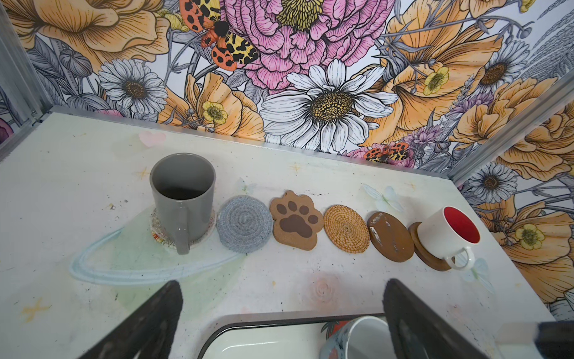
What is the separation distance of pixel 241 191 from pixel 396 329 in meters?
0.38

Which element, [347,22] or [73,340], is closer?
[73,340]

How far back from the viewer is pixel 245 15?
1.245 ft

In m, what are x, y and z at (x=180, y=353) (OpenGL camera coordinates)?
(-0.132, -0.203, -0.268)

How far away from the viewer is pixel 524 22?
439mm

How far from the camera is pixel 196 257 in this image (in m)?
0.34

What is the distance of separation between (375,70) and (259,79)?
264 millimetres

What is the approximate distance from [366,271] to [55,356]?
45.0 cm

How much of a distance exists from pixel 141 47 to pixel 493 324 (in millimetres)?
859

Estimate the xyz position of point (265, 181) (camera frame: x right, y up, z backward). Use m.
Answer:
(-0.050, -0.004, -0.482)

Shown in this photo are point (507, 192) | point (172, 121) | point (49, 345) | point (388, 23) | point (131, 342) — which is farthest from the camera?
point (507, 192)

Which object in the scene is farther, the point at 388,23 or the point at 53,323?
the point at 388,23

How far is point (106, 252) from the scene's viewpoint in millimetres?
308

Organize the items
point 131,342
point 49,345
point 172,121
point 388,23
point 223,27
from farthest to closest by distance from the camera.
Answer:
1. point 172,121
2. point 388,23
3. point 223,27
4. point 49,345
5. point 131,342

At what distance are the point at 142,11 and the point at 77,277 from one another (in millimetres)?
406

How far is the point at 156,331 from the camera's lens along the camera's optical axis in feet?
0.25

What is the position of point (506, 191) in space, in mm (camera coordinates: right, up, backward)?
(669, -34, -656)

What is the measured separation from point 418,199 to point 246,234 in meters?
0.51

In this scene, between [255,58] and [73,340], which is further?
[255,58]

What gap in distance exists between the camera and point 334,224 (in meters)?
0.46

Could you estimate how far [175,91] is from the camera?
46.6 cm

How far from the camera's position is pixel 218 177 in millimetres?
449

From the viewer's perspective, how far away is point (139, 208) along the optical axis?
0.36 m
